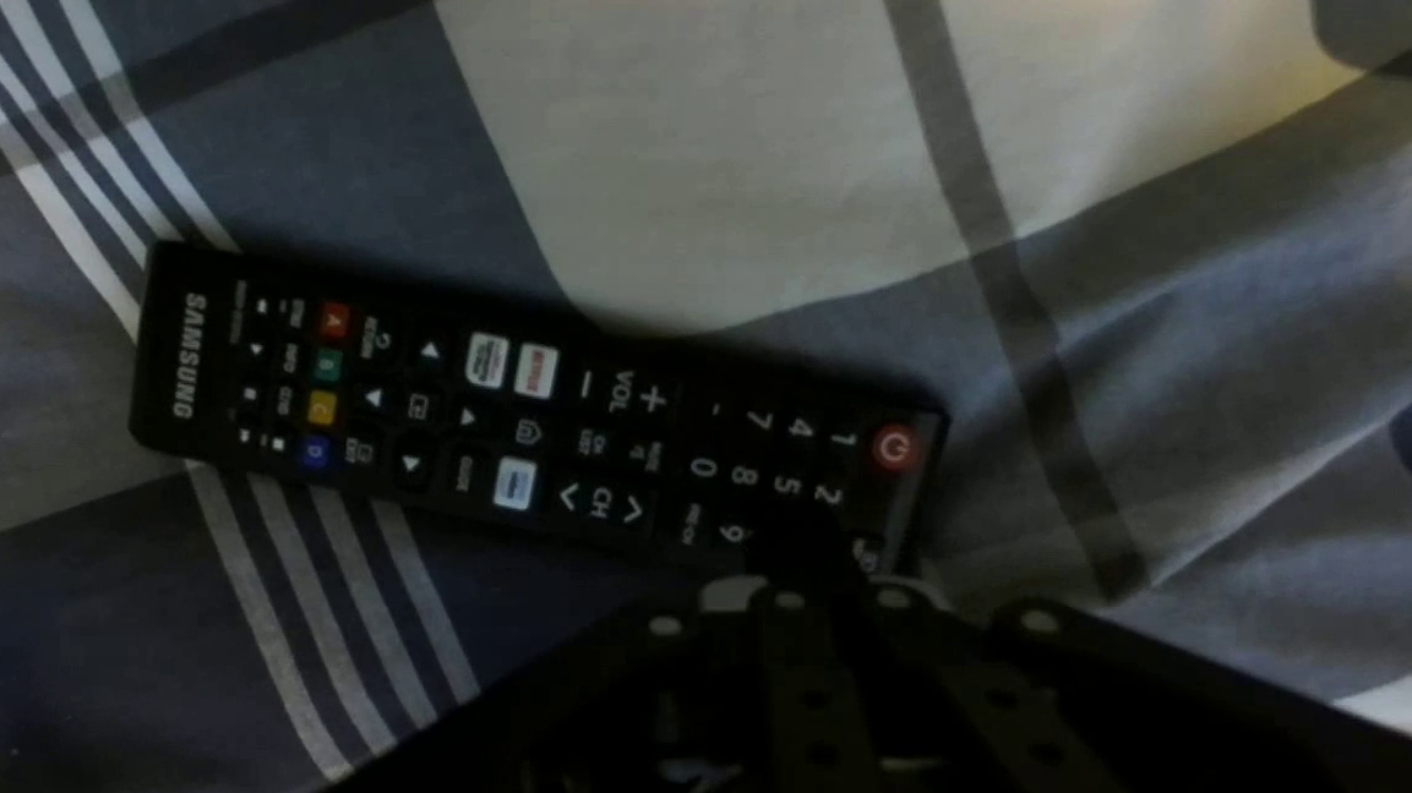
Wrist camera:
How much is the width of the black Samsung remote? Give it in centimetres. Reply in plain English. The true width of the black Samsung remote is 4 cm.
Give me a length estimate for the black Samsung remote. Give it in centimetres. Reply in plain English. Physically, the black Samsung remote is about 16 cm in length.
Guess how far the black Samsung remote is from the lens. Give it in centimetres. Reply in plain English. From the viewpoint of this photo, the black Samsung remote is 18 cm away.
